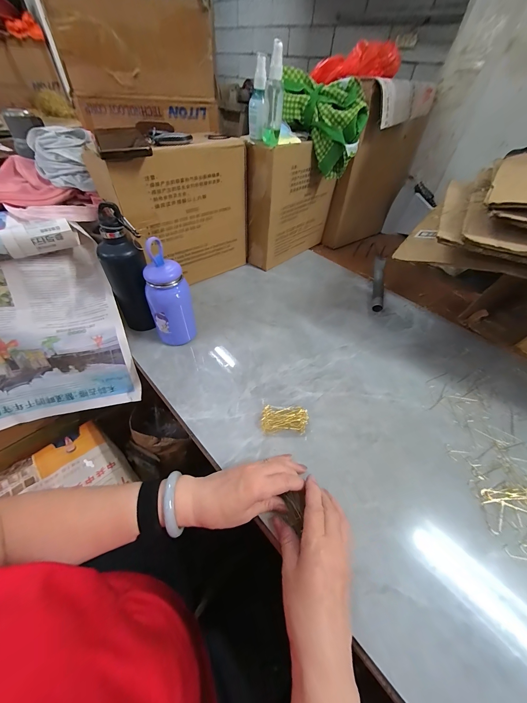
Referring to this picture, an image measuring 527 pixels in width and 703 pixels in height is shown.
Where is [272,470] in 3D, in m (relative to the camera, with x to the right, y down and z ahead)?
(0.011, 0.145, 0.309)

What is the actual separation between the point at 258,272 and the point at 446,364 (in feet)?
1.622

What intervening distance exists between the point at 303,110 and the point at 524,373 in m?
0.738

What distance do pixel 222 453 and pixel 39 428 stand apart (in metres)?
0.571

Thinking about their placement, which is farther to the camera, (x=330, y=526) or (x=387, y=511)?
(x=387, y=511)

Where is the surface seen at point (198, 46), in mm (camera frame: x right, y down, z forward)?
(-142, -668, 558)

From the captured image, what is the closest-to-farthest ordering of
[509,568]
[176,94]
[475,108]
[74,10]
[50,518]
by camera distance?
[50,518] → [509,568] → [74,10] → [176,94] → [475,108]

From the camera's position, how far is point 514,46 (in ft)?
2.050

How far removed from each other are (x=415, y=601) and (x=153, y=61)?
1.028 m

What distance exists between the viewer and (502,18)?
61.3 centimetres

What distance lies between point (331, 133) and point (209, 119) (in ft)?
1.071

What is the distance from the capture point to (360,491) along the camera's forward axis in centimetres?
34.7

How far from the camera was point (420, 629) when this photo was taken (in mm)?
263

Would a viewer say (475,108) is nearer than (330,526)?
No

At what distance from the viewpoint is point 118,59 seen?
539mm

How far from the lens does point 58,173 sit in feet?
1.675

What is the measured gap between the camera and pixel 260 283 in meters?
0.674

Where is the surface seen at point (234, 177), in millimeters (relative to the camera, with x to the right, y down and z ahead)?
(-63, -379, 556)

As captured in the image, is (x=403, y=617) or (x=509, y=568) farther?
(x=509, y=568)

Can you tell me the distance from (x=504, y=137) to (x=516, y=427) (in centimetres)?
81.0

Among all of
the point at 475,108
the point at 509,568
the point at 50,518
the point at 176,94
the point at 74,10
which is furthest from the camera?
the point at 475,108

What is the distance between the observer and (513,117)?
68.1 cm

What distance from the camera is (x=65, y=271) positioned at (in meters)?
0.473
